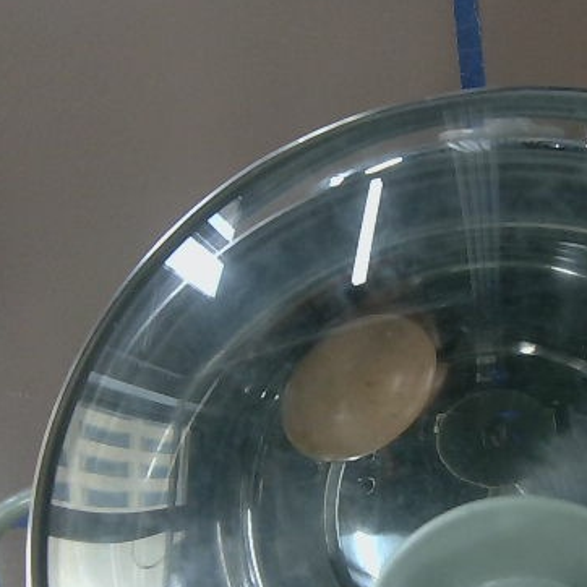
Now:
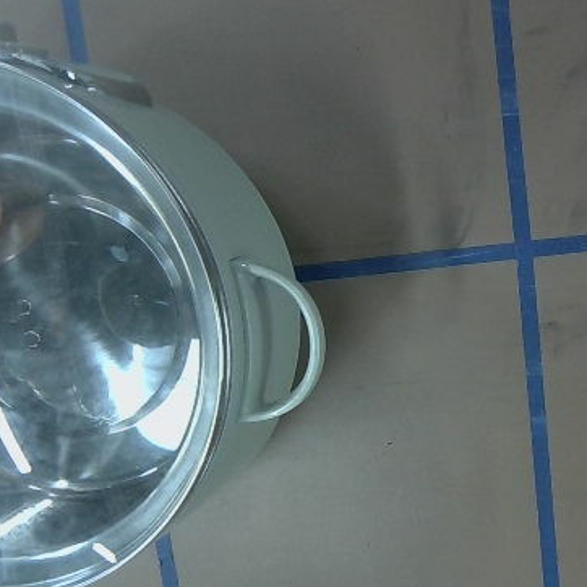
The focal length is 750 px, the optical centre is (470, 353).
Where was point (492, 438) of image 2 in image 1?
out of view
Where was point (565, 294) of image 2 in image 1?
out of view
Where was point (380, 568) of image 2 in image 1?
out of view
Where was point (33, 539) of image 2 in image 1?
out of view
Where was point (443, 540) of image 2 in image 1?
out of view
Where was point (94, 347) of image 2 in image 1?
hidden
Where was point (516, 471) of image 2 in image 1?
out of view
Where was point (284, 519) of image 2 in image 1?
out of view
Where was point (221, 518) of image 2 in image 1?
out of view
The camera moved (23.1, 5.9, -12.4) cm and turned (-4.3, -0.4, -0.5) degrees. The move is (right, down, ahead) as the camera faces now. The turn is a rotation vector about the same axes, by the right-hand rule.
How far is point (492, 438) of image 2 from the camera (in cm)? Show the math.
Same point in image 1: out of view, so can't triangulate
Estimated depth ~ 45.7 cm
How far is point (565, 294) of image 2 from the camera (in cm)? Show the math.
Same point in image 1: out of view, so can't triangulate
Estimated depth ~ 44.0 cm
